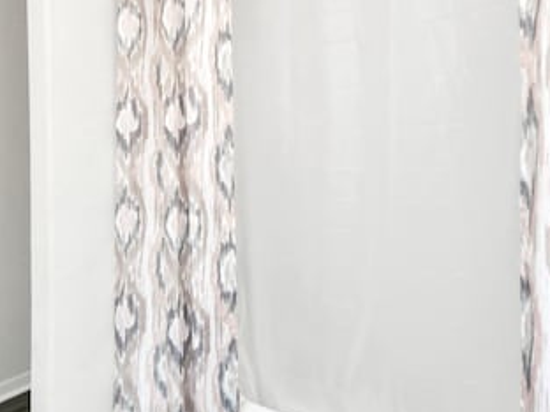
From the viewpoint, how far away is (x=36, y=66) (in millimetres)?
1066

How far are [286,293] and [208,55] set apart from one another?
30.9 inches

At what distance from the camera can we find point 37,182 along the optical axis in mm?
1100

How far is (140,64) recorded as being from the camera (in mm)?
1208

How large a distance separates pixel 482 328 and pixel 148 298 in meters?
0.87

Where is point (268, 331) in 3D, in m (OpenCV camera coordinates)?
(-0.03, 0.41, 1.49)

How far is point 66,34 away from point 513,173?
118 centimetres

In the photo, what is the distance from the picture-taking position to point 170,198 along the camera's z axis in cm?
121

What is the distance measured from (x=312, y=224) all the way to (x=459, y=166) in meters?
0.44

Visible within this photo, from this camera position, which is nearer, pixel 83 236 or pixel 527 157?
pixel 527 157

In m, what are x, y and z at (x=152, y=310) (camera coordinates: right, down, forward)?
(-0.36, 0.30, 1.26)

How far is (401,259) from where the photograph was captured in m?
1.25

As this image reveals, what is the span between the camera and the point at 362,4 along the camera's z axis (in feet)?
4.11

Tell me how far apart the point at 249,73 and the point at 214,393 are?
0.99m

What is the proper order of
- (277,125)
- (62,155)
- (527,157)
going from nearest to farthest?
(527,157) → (62,155) → (277,125)

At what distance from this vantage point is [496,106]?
3.67 ft

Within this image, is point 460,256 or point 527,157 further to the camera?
point 460,256

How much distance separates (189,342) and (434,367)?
658 mm

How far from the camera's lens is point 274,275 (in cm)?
147

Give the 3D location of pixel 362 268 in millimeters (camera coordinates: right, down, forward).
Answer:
(238, 174, 1316)

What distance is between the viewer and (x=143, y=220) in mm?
1244

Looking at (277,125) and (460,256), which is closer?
(460,256)

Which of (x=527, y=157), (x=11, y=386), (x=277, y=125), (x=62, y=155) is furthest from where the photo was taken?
(x=11, y=386)
